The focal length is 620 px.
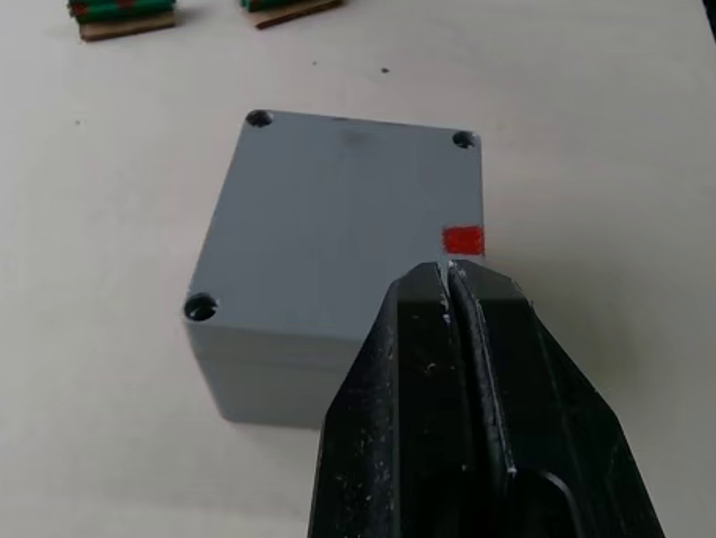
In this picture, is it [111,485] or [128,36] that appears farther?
[128,36]

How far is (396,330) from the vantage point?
73 millimetres

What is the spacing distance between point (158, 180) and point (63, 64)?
0.297ft

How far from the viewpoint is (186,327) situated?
0.473 ft

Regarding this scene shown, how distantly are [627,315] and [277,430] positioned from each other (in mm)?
122

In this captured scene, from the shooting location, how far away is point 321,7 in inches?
12.04

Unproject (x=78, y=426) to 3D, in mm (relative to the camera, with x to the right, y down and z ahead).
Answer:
(-81, 45, 184)

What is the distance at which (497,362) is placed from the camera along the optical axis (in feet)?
0.224

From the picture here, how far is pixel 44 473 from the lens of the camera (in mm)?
176

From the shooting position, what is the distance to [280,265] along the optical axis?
0.497 feet

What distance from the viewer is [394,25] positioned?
302 mm

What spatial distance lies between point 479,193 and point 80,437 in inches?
5.24

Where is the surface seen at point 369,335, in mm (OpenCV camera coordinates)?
(2, 8, 76)

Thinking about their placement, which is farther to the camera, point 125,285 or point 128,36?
point 128,36

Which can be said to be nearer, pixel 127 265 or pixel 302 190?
pixel 302 190

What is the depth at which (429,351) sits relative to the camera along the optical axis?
7.0cm
